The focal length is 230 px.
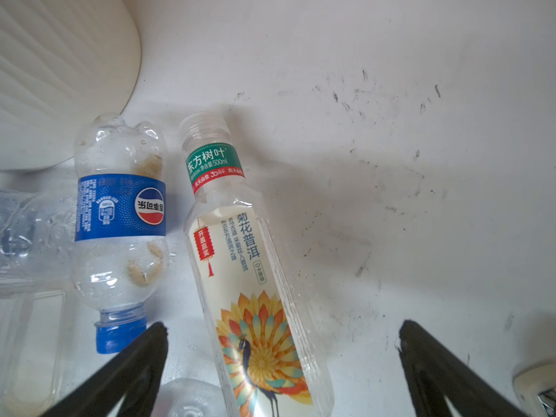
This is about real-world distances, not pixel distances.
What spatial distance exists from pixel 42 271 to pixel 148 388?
137 mm

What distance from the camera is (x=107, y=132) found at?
0.548 ft

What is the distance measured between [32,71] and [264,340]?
225 mm

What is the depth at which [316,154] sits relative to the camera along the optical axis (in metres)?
0.22

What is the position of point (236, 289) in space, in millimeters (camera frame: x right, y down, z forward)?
(-24, 43, 135)

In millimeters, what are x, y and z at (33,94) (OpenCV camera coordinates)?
(-176, -76, 168)

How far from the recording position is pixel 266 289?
5.30 inches

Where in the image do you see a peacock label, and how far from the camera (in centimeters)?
(241, 253), 14.0 centimeters

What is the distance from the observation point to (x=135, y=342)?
0.295 feet

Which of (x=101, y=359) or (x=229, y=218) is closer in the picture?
(x=229, y=218)

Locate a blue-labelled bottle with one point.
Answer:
[120,217]

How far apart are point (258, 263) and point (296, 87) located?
0.567 ft

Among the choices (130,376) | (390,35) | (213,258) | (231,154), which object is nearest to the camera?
(130,376)

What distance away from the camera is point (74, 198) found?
175 mm

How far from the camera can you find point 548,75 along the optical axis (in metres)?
0.22

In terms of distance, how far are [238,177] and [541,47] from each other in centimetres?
33.0

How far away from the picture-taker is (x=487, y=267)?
0.637 ft

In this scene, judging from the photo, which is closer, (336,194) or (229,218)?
(229,218)

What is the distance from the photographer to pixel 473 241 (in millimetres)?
199
